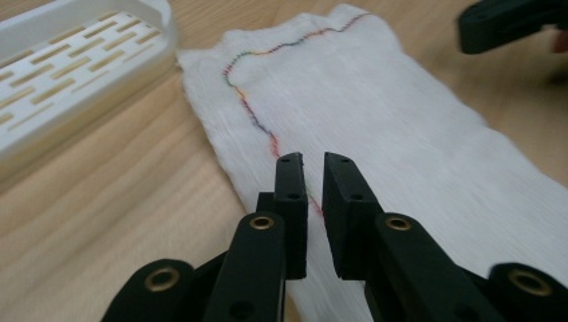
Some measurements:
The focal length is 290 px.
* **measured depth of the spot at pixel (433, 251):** 0.060 meters
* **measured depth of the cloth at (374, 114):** 0.161 meters
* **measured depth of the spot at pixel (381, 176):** 0.142 meters
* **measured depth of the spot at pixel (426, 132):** 0.157 meters
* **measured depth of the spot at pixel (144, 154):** 0.146 meters
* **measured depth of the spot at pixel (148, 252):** 0.121 meters
